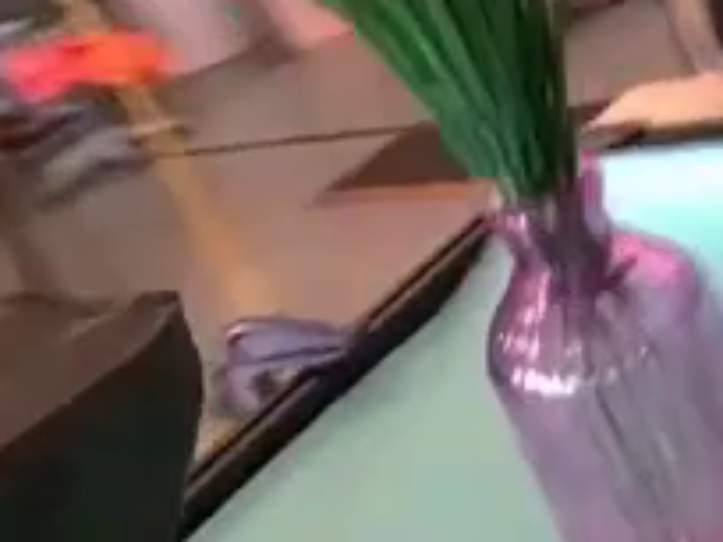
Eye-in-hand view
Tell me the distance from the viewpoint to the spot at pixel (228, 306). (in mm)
Somewhere near 3103 mm.
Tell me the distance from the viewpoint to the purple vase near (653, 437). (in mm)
Somewhere near 277 mm.
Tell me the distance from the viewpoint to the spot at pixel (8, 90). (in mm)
Somewhere near 4455 mm.
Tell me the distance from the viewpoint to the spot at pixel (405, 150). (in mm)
Somewhere near 3607 mm.
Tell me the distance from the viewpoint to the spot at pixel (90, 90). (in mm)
Somewhere near 4685 mm.
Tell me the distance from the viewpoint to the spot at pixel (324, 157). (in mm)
Somewhere near 3947 mm.
